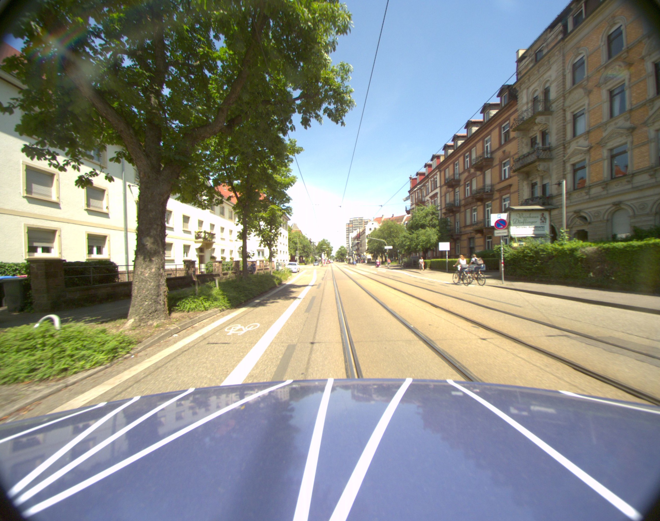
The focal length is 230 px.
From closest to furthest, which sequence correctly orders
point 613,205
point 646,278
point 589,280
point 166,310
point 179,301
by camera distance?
point 166,310 < point 179,301 < point 646,278 < point 589,280 < point 613,205

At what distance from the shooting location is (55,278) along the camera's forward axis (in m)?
7.28

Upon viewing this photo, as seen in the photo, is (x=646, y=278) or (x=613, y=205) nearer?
(x=646, y=278)

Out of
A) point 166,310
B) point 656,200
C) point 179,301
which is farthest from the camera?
point 656,200

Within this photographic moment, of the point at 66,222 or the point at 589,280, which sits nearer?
the point at 589,280

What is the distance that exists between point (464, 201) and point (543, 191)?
1092 centimetres

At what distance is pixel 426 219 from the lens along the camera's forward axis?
1254 inches

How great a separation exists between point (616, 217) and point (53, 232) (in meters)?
32.3

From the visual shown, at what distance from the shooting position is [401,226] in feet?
211

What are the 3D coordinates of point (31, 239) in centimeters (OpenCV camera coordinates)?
(-1491, -119, 1151)

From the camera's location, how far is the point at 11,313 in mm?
7206

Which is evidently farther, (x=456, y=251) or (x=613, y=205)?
(x=456, y=251)

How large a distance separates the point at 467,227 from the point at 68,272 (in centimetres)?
3435

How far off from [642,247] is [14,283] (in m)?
21.3

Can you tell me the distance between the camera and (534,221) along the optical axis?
49.1ft

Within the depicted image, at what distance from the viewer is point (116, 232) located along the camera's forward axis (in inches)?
625

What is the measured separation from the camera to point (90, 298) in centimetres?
828

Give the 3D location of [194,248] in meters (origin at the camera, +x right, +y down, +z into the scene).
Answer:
(-14.71, -1.51, 24.97)

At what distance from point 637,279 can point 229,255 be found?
36.0 m

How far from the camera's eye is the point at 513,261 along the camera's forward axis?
1428 cm

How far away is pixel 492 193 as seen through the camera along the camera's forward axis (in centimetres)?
2453

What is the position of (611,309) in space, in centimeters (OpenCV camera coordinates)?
(833, 138, 688)

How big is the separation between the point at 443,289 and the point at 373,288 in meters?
3.45
